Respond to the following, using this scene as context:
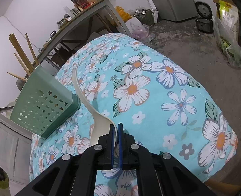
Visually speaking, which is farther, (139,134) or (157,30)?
(157,30)

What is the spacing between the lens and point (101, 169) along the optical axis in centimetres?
6.4

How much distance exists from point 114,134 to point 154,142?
2.00 inches

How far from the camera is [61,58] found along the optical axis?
1.42 meters

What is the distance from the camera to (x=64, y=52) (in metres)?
1.57

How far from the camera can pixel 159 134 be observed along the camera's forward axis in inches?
4.45

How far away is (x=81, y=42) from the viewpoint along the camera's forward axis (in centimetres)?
150.9

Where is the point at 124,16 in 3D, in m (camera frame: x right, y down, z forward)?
(0.079, -1.306, 1.281)

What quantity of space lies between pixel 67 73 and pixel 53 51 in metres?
1.42

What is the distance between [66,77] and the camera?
0.42m

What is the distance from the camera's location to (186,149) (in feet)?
0.30

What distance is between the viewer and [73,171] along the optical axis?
0.06 meters

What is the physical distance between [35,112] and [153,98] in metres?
0.27

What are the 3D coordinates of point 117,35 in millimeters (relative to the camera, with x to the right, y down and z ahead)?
(-12, -280, 402)

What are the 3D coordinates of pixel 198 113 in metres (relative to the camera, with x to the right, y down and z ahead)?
(0.099, 0.018, 0.103)

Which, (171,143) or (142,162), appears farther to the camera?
(171,143)

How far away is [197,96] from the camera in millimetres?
114

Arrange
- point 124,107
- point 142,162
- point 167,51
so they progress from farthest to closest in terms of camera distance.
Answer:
point 167,51 > point 124,107 > point 142,162

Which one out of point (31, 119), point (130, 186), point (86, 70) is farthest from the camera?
point (86, 70)

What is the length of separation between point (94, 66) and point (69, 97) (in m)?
0.13

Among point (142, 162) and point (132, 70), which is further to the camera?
point (132, 70)

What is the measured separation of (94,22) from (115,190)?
1.91m

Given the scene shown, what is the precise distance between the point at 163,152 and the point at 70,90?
1.028ft
